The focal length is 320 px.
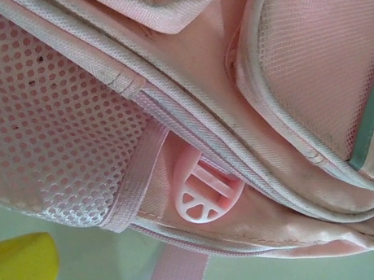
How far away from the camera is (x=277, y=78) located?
12.5 cm

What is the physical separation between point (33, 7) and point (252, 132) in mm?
84

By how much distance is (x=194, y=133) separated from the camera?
120mm

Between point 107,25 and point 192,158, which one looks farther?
point 192,158

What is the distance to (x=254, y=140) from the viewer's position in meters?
0.127

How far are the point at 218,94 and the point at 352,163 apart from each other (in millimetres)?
77

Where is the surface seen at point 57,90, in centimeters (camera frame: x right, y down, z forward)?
(-4.2, -1.6, 10.7)

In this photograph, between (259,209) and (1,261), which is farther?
(259,209)

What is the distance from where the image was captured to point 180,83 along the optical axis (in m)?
0.110

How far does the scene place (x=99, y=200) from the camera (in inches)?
4.27

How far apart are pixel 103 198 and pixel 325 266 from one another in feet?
0.551

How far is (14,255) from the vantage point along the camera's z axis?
0.082 metres

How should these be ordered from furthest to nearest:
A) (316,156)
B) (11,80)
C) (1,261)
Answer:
(316,156) > (11,80) > (1,261)

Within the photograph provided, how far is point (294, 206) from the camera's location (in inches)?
5.57

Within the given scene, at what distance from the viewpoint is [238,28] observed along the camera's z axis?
12.4 centimetres

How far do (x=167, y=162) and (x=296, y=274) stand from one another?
12.6cm

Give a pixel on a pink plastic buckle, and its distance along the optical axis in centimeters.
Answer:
[205,193], 13.4 centimeters

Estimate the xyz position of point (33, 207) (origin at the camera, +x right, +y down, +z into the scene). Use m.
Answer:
(-0.046, 0.020, 0.101)
